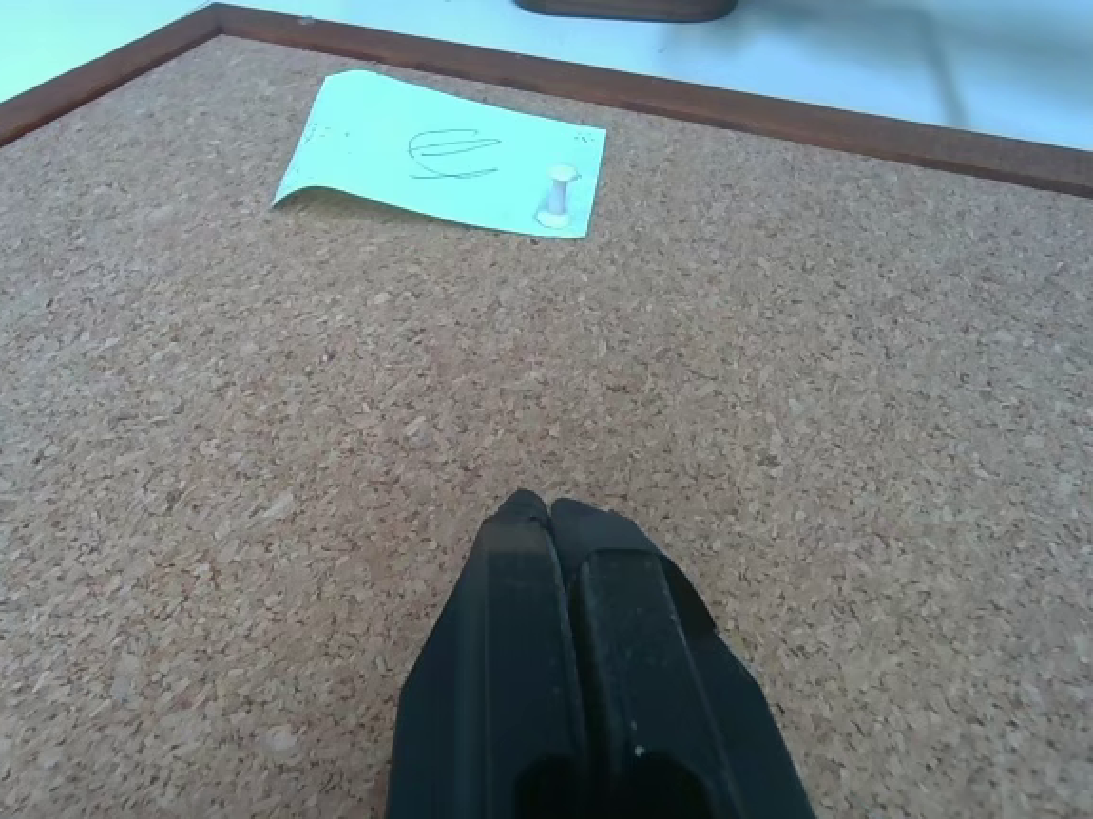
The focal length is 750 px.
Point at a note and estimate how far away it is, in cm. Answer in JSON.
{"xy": [384, 141], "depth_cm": 18.6}
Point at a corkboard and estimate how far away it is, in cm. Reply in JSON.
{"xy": [204, 436], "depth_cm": 12.2}
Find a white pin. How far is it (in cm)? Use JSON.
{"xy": [554, 217], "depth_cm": 16.4}
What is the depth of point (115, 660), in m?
0.096
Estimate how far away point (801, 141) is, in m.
0.187
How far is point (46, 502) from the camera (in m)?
0.114
